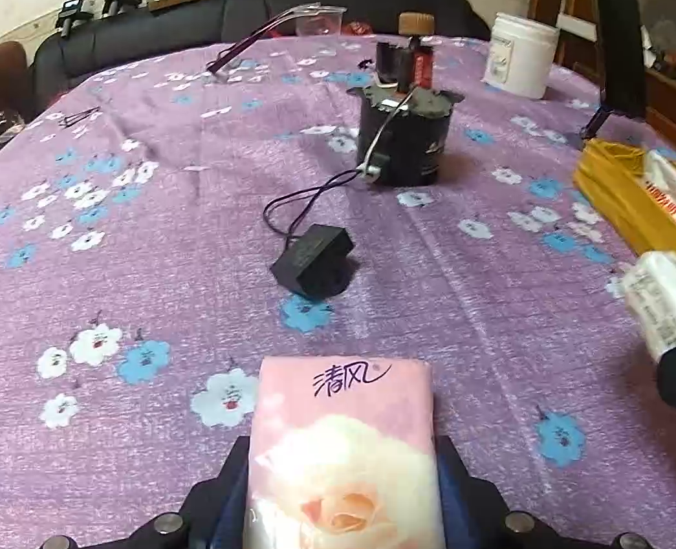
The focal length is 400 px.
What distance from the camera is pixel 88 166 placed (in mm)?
281

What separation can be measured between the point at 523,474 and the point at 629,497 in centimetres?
4.8

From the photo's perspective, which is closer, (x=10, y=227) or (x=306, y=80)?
(x=10, y=227)

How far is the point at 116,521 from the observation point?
0.319ft

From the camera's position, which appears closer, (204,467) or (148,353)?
(204,467)

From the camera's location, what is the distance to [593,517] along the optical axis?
0.100m

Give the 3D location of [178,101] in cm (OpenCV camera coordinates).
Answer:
(-17.4, -19.8, 38.7)

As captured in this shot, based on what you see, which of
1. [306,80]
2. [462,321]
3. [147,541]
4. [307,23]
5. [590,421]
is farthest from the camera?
[307,23]

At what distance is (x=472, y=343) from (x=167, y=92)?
1.484 ft

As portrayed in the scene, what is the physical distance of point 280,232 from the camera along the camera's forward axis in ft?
0.675

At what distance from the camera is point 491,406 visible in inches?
5.34

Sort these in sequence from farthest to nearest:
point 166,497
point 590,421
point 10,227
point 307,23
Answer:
point 307,23, point 10,227, point 590,421, point 166,497

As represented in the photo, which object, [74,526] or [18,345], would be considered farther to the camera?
[18,345]

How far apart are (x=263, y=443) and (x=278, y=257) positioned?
109mm

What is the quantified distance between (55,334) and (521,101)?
20.08 inches

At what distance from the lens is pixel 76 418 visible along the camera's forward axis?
0.124m

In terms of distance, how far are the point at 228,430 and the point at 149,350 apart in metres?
0.053

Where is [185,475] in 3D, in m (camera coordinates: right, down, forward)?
(-0.052, 0.065, 0.113)

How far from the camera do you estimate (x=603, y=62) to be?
27.6 cm

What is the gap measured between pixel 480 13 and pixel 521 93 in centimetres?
150.9

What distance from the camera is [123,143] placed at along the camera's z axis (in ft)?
0.974

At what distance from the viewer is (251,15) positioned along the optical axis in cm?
122.5

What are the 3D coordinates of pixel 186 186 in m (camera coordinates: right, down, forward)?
(-0.098, -0.060, 0.243)
